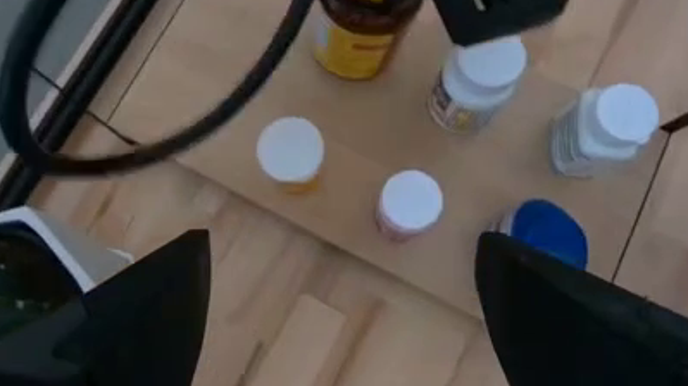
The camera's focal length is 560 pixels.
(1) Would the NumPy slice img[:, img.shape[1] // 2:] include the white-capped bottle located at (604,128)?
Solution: yes
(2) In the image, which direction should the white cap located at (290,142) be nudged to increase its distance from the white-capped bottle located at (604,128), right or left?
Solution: left
